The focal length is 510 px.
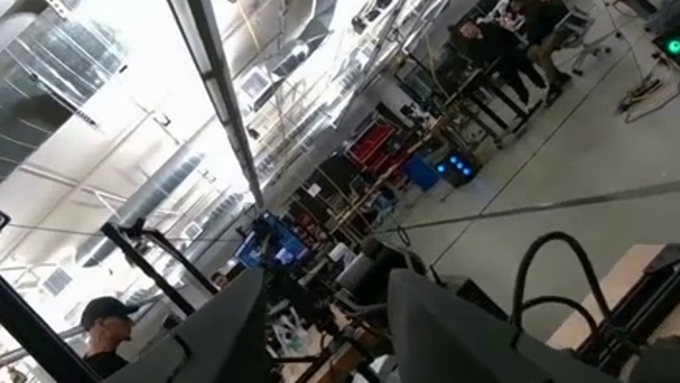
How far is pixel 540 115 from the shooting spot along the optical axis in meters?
5.81

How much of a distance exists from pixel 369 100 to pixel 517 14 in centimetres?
164.2

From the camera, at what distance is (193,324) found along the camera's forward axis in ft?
0.24

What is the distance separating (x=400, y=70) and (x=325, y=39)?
0.87 m

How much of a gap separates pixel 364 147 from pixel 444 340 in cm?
549.7

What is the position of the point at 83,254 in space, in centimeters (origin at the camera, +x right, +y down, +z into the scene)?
(-253.4, 62.1, 473.0)

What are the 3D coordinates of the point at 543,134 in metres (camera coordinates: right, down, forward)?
(2.021, -0.565, 5.320)

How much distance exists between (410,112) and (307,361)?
394.7 centimetres

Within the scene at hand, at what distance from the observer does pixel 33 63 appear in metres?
2.28

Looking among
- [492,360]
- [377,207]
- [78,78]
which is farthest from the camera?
[377,207]

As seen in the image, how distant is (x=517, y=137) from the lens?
5878mm

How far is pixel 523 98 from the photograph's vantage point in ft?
18.42

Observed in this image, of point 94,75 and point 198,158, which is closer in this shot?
point 94,75

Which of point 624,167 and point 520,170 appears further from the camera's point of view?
point 520,170

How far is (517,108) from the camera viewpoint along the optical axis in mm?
5642

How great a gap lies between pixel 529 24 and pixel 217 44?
11.754 feet

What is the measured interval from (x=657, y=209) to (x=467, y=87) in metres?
3.01

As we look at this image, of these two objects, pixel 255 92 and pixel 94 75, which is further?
pixel 255 92

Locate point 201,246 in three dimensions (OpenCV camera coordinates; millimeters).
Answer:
(-1438, 571, 5109)

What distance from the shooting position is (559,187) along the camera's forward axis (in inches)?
160.14

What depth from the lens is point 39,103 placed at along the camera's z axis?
2451 mm

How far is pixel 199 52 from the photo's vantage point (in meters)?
2.77

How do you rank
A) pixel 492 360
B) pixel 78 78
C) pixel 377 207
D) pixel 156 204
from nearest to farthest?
pixel 492 360 → pixel 78 78 → pixel 156 204 → pixel 377 207
